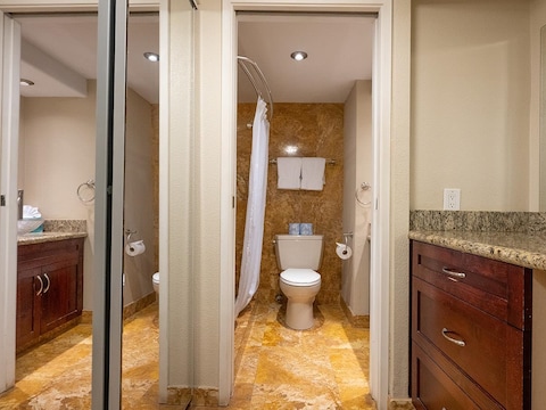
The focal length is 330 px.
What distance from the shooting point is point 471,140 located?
1642 millimetres

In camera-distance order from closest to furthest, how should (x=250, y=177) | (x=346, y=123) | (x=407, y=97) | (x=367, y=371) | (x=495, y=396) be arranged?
(x=495, y=396)
(x=407, y=97)
(x=367, y=371)
(x=250, y=177)
(x=346, y=123)

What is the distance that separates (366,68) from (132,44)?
2.15 metres

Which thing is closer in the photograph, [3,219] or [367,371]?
[3,219]

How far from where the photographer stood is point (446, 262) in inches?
49.6

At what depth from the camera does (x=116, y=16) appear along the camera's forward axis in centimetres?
91

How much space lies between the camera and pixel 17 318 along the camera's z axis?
67 cm

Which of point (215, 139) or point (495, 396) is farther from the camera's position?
point (215, 139)

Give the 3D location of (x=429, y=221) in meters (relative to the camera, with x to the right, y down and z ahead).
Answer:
(0.80, 0.08, 1.63)

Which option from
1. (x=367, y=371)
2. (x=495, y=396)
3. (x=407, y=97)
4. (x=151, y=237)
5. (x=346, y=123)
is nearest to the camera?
(x=495, y=396)

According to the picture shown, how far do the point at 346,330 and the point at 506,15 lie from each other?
95.4 inches

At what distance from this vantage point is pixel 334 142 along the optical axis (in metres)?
3.59

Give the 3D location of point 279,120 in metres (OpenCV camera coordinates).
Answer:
(0.08, -0.95, 3.65)

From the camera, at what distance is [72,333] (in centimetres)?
82

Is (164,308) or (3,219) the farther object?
(164,308)

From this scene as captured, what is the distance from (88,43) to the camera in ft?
2.63

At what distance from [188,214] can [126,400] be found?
808mm

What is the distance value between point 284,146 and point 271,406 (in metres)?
2.60

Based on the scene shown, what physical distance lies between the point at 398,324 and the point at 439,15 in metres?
1.59

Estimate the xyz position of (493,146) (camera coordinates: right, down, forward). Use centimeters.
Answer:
(115, -30, 164)

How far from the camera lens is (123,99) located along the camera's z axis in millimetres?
946

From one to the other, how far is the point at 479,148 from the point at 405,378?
122cm

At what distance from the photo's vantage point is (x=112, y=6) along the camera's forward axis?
2.95 feet
